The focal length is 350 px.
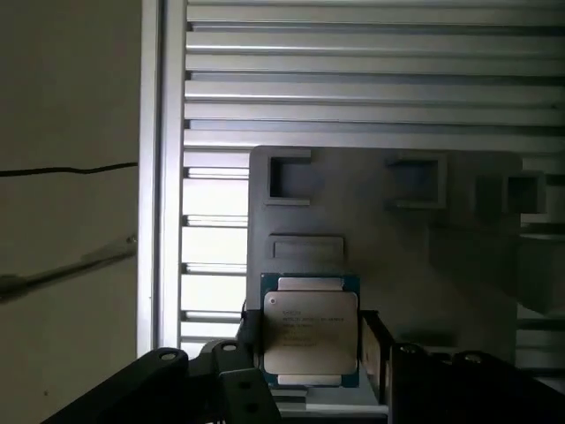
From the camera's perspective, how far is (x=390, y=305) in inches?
11.00

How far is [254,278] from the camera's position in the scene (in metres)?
0.279

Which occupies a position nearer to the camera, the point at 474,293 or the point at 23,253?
the point at 474,293

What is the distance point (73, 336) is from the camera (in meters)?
1.140

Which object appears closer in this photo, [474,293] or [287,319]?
[287,319]

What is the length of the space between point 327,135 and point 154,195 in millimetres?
150

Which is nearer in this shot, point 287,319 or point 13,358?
point 287,319

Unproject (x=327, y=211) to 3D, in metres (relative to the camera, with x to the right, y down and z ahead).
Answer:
(0.035, -0.004, 0.278)

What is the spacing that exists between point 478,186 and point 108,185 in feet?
3.652

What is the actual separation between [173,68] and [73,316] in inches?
44.69

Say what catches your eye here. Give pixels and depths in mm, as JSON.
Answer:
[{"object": "cpu", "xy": [311, 332], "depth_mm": 155}]

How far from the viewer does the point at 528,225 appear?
28.2 centimetres

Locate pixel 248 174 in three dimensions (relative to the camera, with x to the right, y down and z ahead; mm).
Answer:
(-28, -34, 286)

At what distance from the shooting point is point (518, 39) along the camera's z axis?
27.7 centimetres

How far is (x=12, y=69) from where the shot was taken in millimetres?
1116

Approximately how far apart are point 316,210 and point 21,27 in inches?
53.10

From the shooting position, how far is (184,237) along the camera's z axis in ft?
0.945

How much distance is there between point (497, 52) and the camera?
0.278 meters
